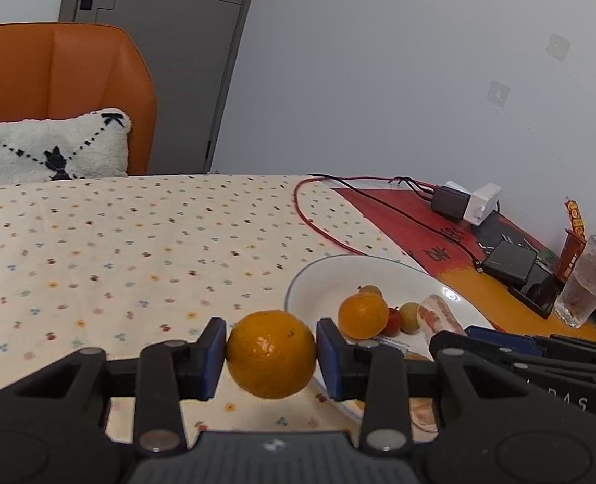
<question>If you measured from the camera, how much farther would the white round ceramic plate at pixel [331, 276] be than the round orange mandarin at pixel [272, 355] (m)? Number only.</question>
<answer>0.205</answer>
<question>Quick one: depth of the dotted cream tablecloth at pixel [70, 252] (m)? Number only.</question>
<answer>0.302</answer>
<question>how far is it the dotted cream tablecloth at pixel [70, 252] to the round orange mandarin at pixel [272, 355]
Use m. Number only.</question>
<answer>0.258</answer>
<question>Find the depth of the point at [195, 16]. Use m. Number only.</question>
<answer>1.533</answer>
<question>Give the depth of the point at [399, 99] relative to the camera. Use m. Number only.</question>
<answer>1.049</answer>
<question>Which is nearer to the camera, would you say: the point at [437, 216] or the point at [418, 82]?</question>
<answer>point at [437, 216]</answer>
